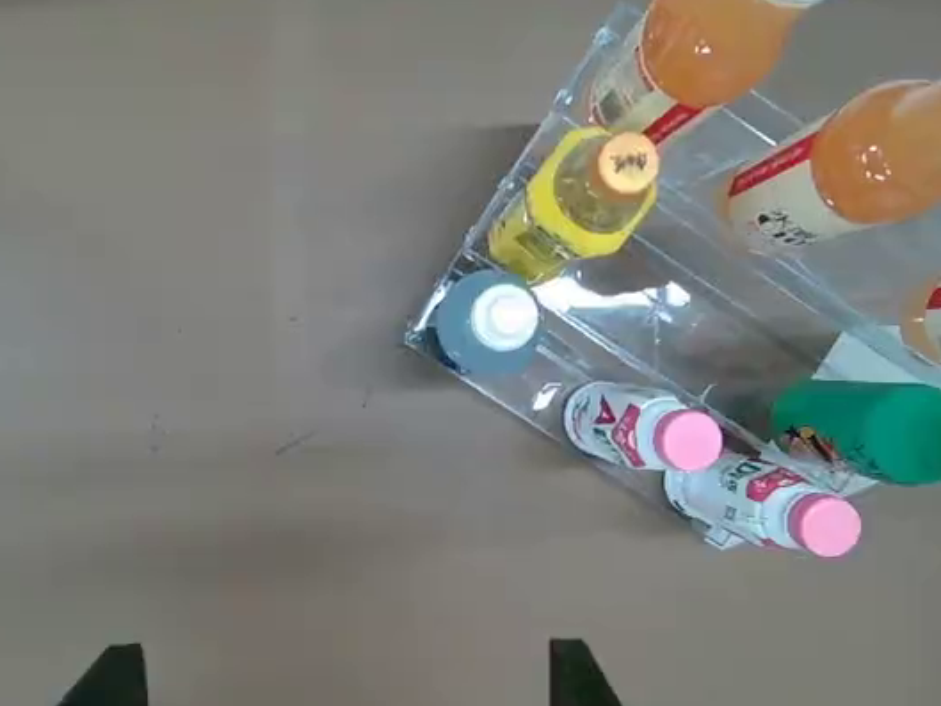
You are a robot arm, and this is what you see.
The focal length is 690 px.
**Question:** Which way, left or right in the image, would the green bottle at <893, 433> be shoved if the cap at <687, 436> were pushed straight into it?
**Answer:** right

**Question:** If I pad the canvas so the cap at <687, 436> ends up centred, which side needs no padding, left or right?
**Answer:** left

